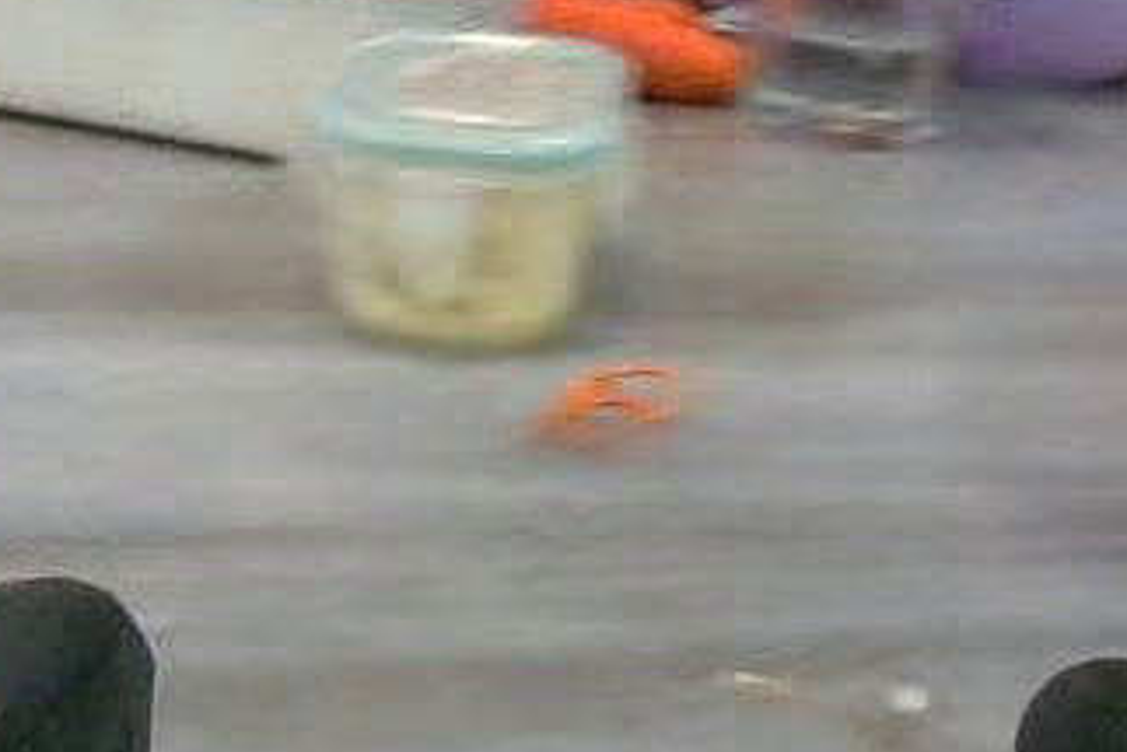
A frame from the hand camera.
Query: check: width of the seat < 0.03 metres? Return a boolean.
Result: not in the image
